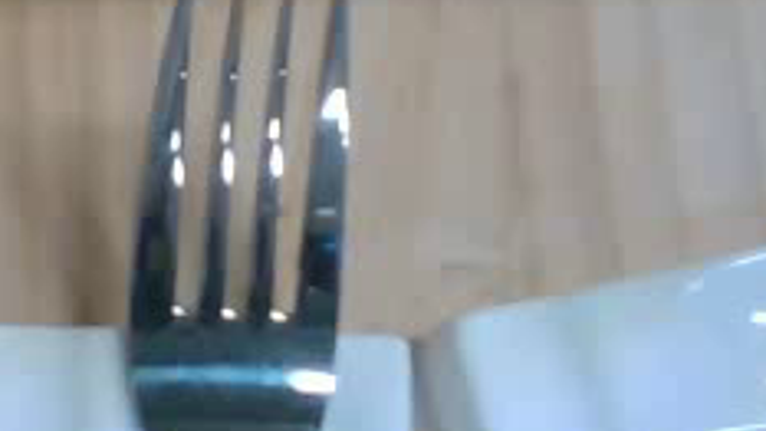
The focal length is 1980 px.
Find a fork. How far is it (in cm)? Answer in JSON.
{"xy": [231, 386], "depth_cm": 30.0}
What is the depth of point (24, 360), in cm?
30.4
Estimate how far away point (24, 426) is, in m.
0.30
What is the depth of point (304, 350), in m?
0.30
